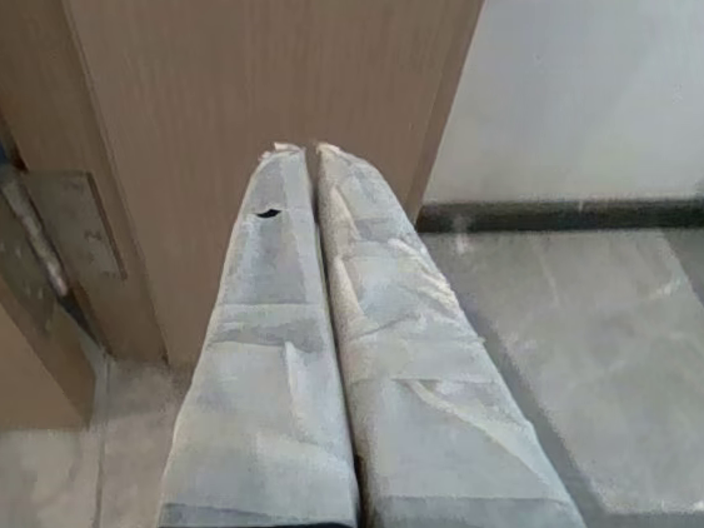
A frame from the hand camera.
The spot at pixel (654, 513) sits 0.780 m from the camera.
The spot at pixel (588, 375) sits 0.834 m from the camera.
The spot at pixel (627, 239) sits 0.910 m from the camera.
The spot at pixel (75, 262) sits 0.600 m from the camera.
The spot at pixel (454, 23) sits 0.382 m from the camera.
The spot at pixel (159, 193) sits 0.494 m from the camera.
